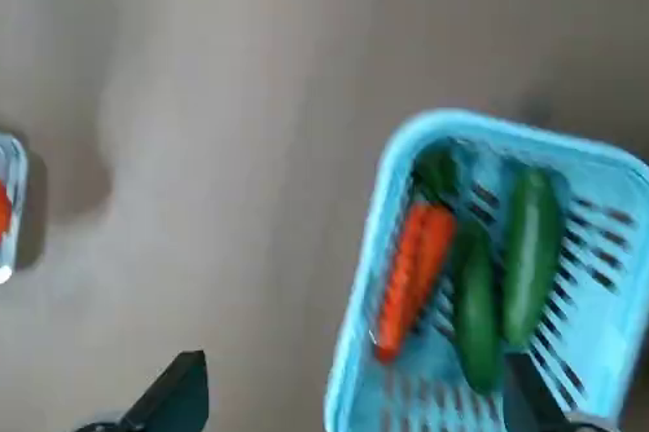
**Question:** If you want to line up with the cucumber at <535, 228>, is it a left or a right move?
**Answer:** right

**Question:** Which way should I jog the tool to line it up with the basket at <406, 424>, left or right?
**Answer:** right

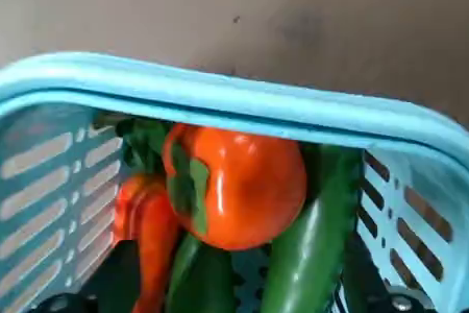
**Question:** If you want to line up with the light-blue slotted plastic shopping basket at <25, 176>, is it a left or a right move?
**Answer:** left

